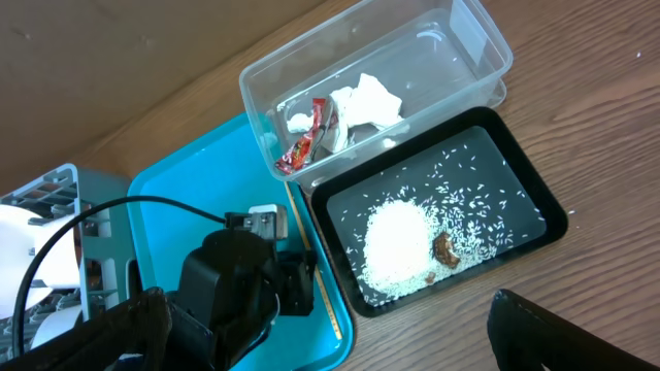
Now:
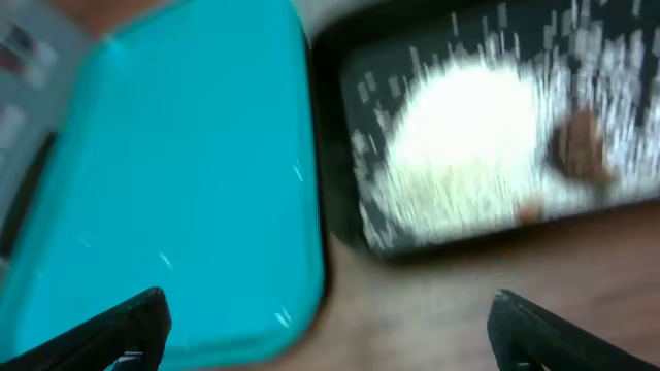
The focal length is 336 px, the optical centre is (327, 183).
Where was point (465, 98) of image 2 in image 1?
[396, 225]
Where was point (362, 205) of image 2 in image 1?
[359, 284]
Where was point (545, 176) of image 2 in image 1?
[434, 263]
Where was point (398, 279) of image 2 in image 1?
[383, 317]
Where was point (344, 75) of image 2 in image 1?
[332, 210]
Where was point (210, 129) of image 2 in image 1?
hidden
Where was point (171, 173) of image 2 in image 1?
hidden
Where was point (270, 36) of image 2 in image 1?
[276, 179]
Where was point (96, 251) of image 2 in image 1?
hidden
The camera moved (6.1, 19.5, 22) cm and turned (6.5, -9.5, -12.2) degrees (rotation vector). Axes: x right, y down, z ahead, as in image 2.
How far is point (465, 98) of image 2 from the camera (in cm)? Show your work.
Match in image 1: (396, 225)
Lens distortion: small
Without the rotation = (396, 225) rotated by (-6.5, 9.5, 12.2) degrees = (443, 288)
Disparity in y = 288 - 98 = 190 px
Pixels from centre = 288 - 183 = 105 px
Depth = (focal length · move down - pixels from centre · move ahead) / disparity = (336 · 19.5 - 105 · 22) / 190 = (6552 - 2310) / 190 = 4242 / 190 = 22.3 cm
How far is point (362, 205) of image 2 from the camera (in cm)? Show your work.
Match in image 1: (359, 284)
Lens distortion: small
Without the rotation = (359, 284) rotated by (-6.5, 9.5, 12.2) degrees = (391, 341)
Disparity in y = 341 - 205 = 136 px
Pixels from centre = 341 - 183 = 158 px
Depth = (focal length · move down - pixels from centre · move ahead) / disparity = (336 · 19.5 - 158 · 22) / 136 = (6552 - 3476) / 136 = 3076 / 136 = 22.6 cm
